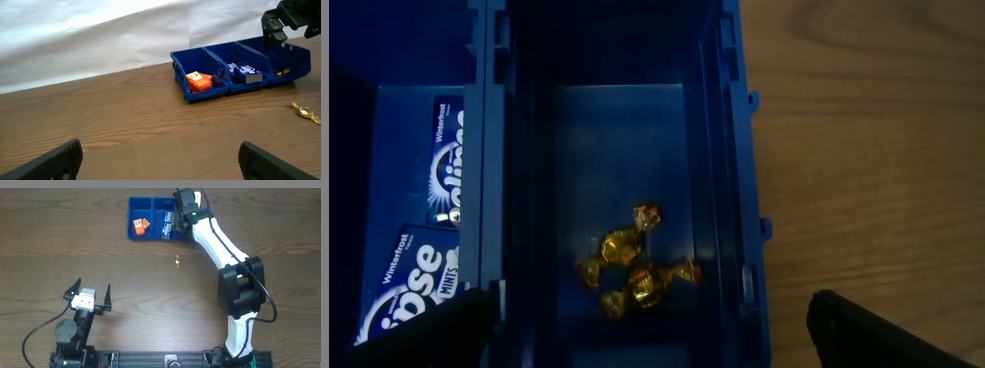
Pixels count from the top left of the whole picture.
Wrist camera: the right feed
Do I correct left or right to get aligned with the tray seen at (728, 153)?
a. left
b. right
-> b.
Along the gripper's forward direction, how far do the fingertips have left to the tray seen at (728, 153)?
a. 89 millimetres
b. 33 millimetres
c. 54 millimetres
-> c.
